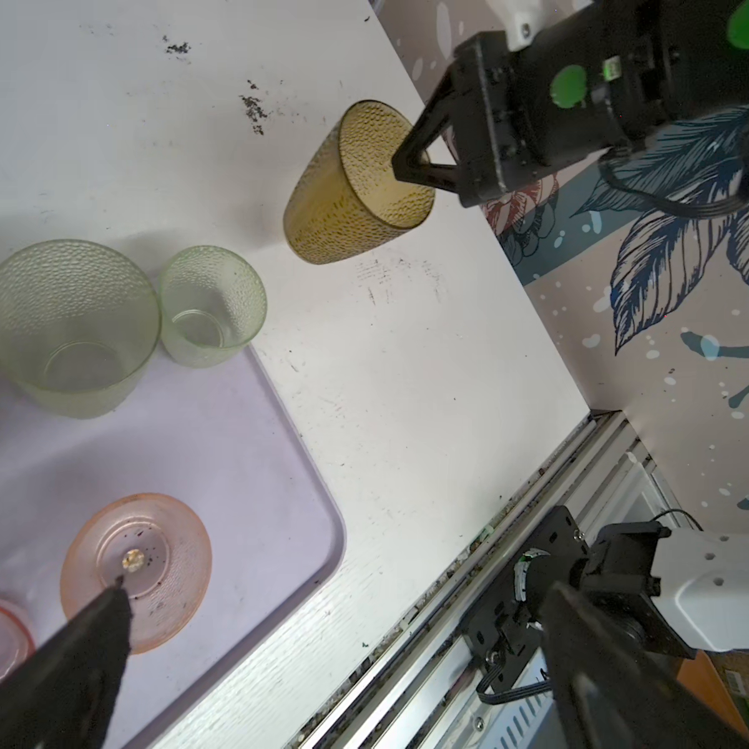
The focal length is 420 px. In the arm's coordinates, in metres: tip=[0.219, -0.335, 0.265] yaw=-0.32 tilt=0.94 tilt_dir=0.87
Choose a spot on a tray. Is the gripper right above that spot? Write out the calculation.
Tray: pixel (197, 440)
Where the gripper would land: (170, 568)
Error right in the image ≈ 0.010 m
Error up in the image ≈ 0.085 m
Image right, in the arm's axes = (cos(yaw), sin(yaw)) = (cos(-0.32), sin(-0.32)) = (0.949, -0.315)
Image up, in the arm's axes = (-sin(yaw), cos(yaw)) = (0.315, 0.949)
Move = error right * image right + error up * image up = 0.010 * (0.949, -0.315) + 0.085 * (0.315, 0.949) = (0.036, 0.078) m
New position = tip + move = (0.219, -0.335) + (0.036, 0.078) = (0.255, -0.257) m
Distance to move = sqrt(0.036^2 + 0.078^2) = 0.086 m
Lined up (within 0.02 m)? 0.086 >= 0.02, so no
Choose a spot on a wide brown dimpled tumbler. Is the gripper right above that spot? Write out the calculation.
Wide brown dimpled tumbler: pixel (351, 209)
Where the gripper would land: (170, 568)
Error right in the image ≈ 0.053 m
Error up in the image ≈ 0.183 m
Image right, in the arm's axes = (cos(yaw), sin(yaw)) = (cos(-0.32), sin(-0.32)) = (0.949, -0.315)
Image up, in the arm's axes = (-sin(yaw), cos(yaw)) = (0.315, 0.949)
Move = error right * image right + error up * image up = 0.053 * (0.949, -0.315) + 0.183 * (0.315, 0.949) = (0.108, 0.157) m
New position = tip + move = (0.219, -0.335) + (0.108, 0.157) = (0.327, -0.178) m
Distance to move = sqrt(0.108^2 + 0.157^2) = 0.191 m
Lined up (within 0.02 m)? 0.191 >= 0.02, so no
